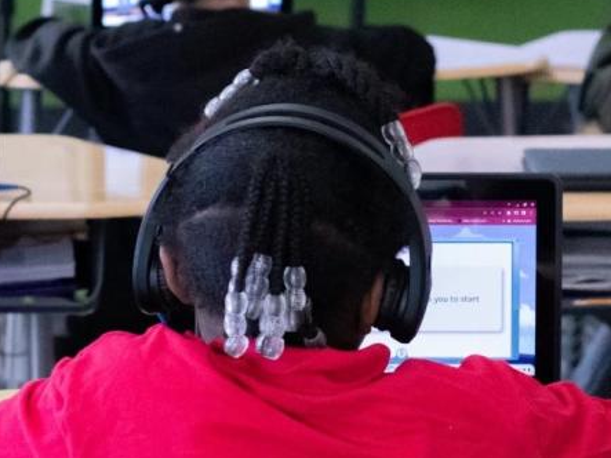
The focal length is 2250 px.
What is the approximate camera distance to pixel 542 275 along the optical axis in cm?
225

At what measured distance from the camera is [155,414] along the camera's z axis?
1563 mm

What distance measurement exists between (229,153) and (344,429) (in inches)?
8.3

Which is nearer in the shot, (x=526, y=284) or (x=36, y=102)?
(x=526, y=284)

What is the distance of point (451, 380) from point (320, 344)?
0.32 feet

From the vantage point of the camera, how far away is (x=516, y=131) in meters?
4.90

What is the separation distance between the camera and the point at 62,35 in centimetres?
389

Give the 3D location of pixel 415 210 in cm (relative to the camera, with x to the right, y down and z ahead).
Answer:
(8, -1, 166)

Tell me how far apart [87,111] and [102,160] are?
0.30 metres

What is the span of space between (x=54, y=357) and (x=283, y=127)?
1.97 metres

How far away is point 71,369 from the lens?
1.65 meters

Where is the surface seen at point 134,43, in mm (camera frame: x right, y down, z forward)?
(-281, -305, 3693)

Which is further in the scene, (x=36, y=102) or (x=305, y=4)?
(x=305, y=4)

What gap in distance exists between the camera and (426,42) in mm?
3923

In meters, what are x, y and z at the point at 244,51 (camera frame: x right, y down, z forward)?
(-0.10, -0.29, 3.67)

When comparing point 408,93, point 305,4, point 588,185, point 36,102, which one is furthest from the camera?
point 305,4

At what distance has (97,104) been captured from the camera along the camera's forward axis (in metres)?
3.83

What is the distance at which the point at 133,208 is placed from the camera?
10.2ft

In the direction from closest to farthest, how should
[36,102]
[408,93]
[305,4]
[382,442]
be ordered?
[382,442] → [408,93] → [36,102] → [305,4]

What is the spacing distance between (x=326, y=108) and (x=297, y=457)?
10.1 inches

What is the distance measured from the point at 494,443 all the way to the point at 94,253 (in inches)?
68.6

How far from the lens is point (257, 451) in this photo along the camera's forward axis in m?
1.54

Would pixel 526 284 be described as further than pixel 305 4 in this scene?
No
